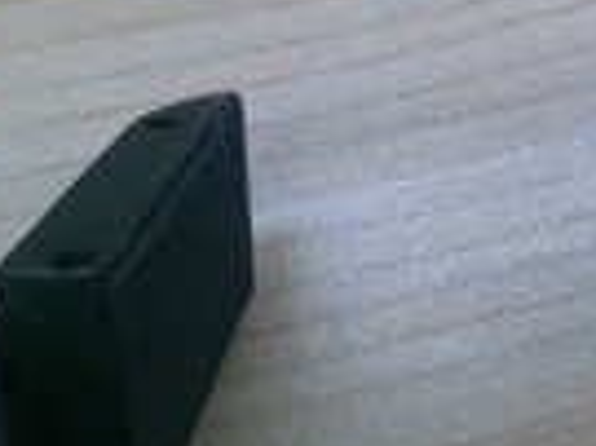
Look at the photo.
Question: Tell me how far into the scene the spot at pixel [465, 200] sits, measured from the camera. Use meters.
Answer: Approx. 0.116 meters.

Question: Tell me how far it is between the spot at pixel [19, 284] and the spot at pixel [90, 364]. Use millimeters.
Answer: Approx. 7 millimeters.

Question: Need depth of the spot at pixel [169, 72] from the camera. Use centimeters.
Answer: Approx. 12.7 centimeters.

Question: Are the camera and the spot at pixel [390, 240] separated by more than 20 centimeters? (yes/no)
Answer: No.

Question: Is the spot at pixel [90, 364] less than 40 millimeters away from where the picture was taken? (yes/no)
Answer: No.

